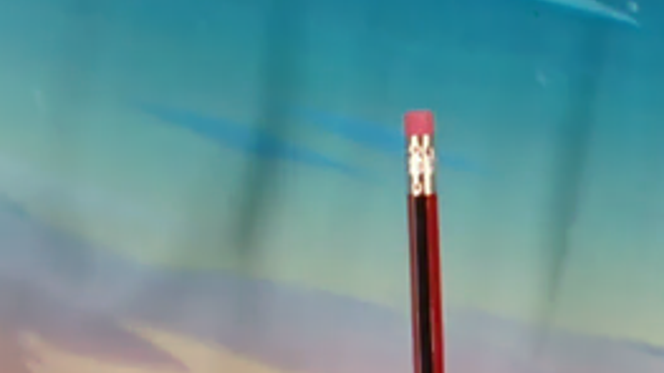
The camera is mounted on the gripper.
Q1. Depth reading at the point at (135, 177)?
A1. 33.6 centimeters

Q2. how far away is the point at (324, 64) from the point at (617, 197)
A2. 9.5 centimeters

Q3. Depth to the point at (617, 197), please.
A3. 33.2 centimeters

Q4. Q: distance between the point at (238, 369) and the point at (135, 177)?
A4. 6.4 centimeters

Q5. What depth would a depth sensor at the camera report for the point at (238, 369)?
A5. 34.0 centimeters

Q6. How far from the camera would you say the point at (69, 260) is?
A6. 33.9 centimeters

Q7. Does the point at (142, 238) sit beyond the 59 centimeters mark from the camera?
A7. no

Q8. Guess how far the point at (324, 64) is from the lens.
A8. 33.0 centimeters

